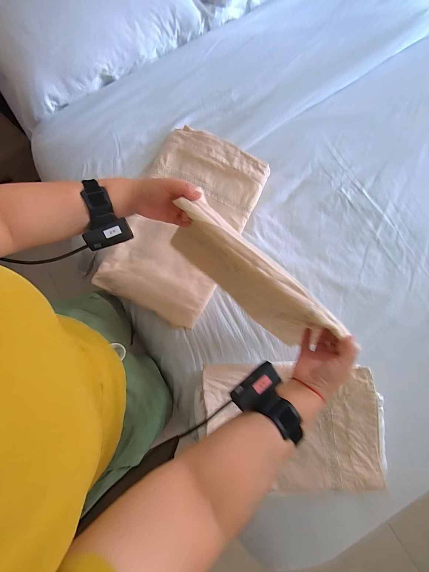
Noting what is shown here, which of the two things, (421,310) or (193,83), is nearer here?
(421,310)

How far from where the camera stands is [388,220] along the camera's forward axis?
2.605 feet

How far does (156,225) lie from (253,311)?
1.329 feet

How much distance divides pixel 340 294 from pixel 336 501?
0.583 m

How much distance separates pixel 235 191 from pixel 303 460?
735 mm

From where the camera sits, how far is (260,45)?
0.893 metres

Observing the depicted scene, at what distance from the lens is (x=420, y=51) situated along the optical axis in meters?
0.900

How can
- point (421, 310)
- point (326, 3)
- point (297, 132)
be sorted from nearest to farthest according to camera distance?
point (421, 310) → point (297, 132) → point (326, 3)

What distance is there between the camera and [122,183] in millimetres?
396

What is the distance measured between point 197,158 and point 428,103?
2.752 ft

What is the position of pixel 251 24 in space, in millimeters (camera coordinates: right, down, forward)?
(134, -949, 903)

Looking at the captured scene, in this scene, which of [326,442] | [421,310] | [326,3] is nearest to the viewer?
[326,442]

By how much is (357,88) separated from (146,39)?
2.418 feet

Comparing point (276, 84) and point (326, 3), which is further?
point (326, 3)

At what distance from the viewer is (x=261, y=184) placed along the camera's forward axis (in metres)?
0.775

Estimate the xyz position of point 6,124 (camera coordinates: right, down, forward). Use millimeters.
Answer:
(-819, -634, 979)

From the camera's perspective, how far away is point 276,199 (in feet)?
2.629

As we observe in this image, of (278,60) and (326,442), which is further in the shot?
(278,60)

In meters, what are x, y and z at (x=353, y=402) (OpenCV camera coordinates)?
(0.329, 0.277, 0.592)

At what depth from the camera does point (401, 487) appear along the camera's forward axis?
2.230ft

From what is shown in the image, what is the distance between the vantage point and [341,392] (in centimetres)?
60.4

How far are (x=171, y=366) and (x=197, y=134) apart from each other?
720mm

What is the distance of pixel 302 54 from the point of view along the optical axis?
872 mm
